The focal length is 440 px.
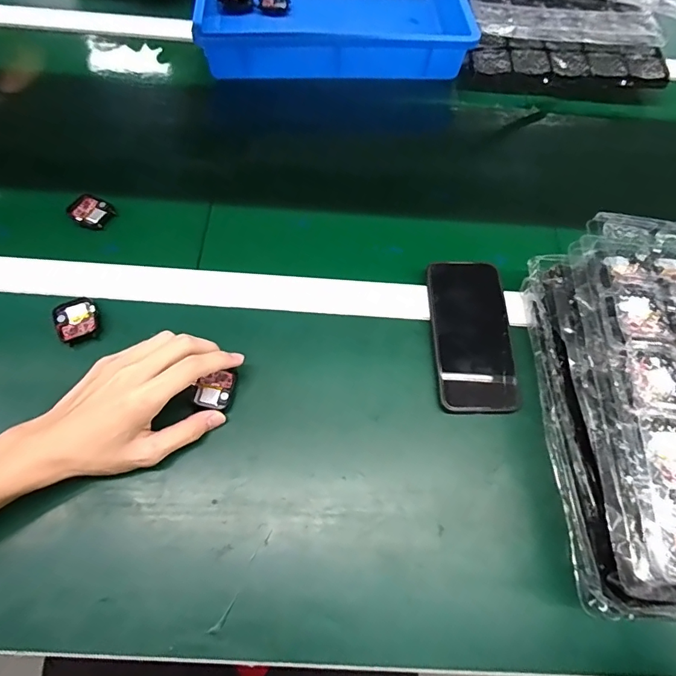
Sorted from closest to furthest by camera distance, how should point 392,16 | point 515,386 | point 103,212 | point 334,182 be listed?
point 515,386 → point 103,212 → point 392,16 → point 334,182

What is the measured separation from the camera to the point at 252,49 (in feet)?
1.904

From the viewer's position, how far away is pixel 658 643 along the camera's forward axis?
33.9cm

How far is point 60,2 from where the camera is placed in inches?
33.14

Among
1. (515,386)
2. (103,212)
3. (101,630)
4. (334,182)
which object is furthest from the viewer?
(334,182)

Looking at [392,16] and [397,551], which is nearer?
[397,551]

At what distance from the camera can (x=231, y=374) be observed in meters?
0.420

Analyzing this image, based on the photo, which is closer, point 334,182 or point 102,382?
point 102,382

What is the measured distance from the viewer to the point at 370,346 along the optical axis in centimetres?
44.0

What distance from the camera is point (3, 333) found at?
0.428 meters

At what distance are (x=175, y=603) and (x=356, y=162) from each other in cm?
110.3

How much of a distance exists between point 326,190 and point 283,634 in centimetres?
118.3

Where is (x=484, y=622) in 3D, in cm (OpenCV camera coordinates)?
(11.5, 22.3, 34.7)

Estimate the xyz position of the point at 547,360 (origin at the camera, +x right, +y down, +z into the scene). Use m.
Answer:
(0.200, 0.021, 0.421)

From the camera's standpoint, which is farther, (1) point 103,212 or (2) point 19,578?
(1) point 103,212

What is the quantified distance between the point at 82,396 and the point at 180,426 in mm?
81

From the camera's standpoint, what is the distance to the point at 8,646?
32.3 centimetres

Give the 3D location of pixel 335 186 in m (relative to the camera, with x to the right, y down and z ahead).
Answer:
(-0.007, -0.447, 1.307)

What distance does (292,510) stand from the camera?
0.375m

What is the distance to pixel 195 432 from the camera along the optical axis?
0.382m

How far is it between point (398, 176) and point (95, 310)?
92.9cm

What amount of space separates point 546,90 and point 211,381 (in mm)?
615

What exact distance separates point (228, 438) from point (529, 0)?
754mm
